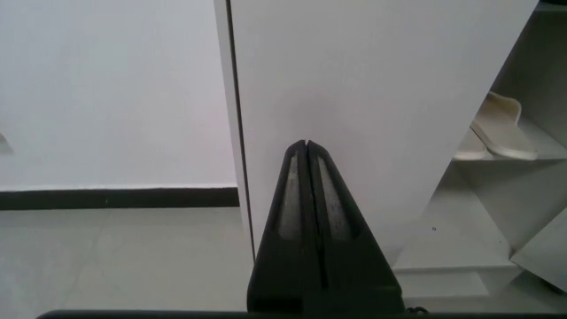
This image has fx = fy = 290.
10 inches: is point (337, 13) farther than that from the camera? No
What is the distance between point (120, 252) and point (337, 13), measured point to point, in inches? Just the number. 25.0
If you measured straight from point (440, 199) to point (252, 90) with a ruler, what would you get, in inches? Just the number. 19.4
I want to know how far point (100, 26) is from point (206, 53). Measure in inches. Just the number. 6.2
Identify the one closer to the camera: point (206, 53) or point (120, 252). point (206, 53)
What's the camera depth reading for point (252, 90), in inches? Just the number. 9.0
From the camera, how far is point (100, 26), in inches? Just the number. 17.0
